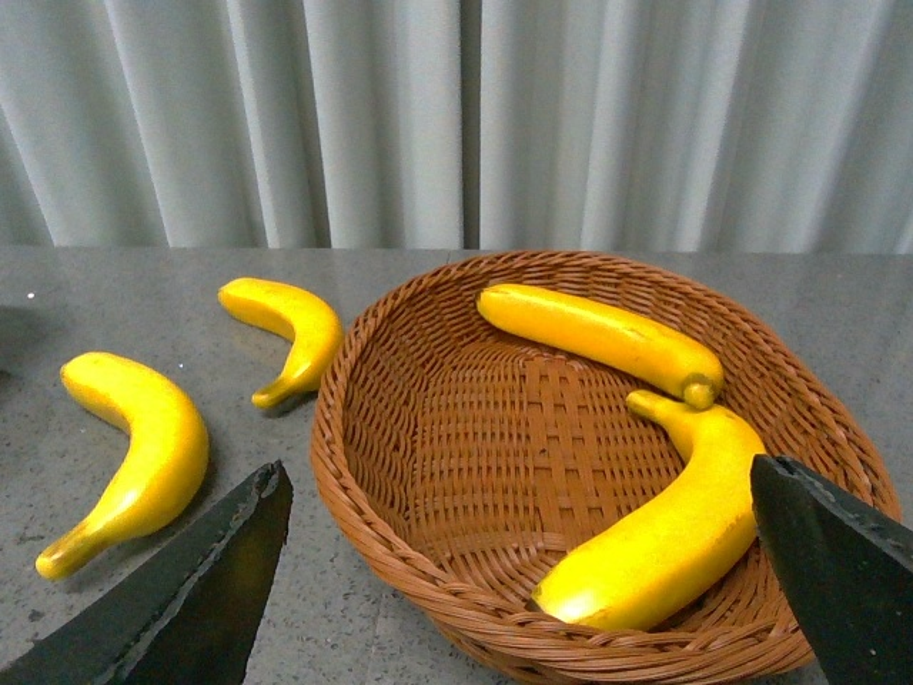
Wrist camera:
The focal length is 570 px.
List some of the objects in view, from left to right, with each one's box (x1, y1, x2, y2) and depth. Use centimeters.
yellow banana: [36, 351, 208, 581]; 28.7 cm
yellow banana: [218, 277, 344, 408]; 42.0 cm
brown wicker basket: [311, 251, 900, 684]; 31.9 cm
yellow banana: [476, 284, 723, 410]; 34.5 cm
yellow banana: [532, 390, 765, 631]; 21.5 cm

